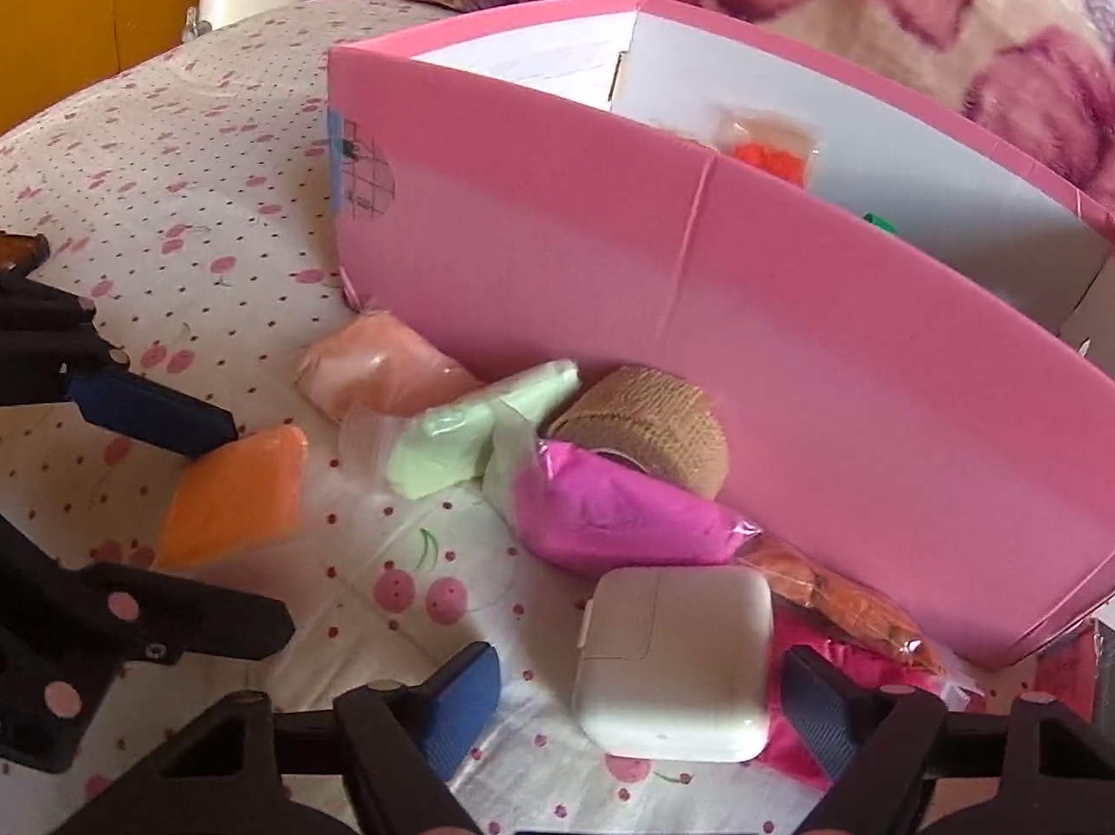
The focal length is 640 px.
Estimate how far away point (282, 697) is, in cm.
13.4
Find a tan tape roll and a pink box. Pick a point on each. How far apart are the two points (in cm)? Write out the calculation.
Tan tape roll: pixel (646, 418), depth ≈ 15.7 cm
Pink box: pixel (915, 411), depth ≈ 13.9 cm
Difference across the image ≈ 6.3 cm
Depth difference = 15.7 - 13.9 = 1.8 cm
Total distance = √(difference across the image² + depth difference²) = √(6.3² + 1.8²) = 6.6 cm
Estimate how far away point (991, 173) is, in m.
0.239
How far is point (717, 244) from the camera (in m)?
0.136
